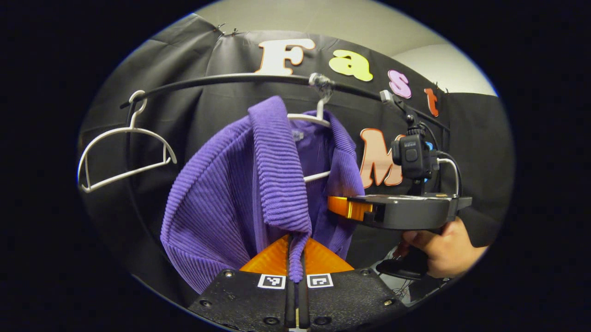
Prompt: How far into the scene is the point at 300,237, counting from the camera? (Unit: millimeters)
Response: around 113 millimeters

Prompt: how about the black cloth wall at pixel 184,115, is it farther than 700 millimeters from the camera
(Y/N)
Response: N

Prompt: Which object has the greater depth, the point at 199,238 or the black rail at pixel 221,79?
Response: the black rail at pixel 221,79

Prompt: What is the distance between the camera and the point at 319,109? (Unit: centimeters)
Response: around 20.6 centimeters

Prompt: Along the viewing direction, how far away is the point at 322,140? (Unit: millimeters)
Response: around 229 millimeters

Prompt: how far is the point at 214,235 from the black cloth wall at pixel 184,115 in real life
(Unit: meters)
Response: around 0.546 meters

